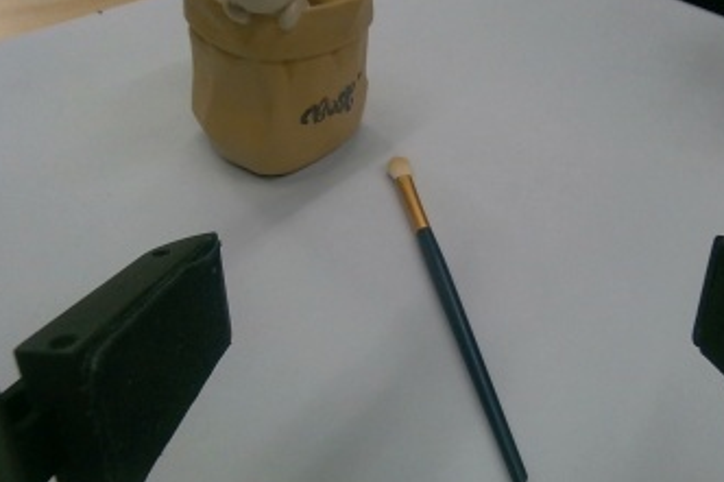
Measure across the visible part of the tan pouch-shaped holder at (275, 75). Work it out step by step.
Physical size ≈ 7.6 cm
Edges: (192, 79), (365, 79)
Size in pixels = 365 − 192 = 173 px
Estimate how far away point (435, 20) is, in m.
0.35
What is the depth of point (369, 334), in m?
0.18
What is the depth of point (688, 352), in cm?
19.7
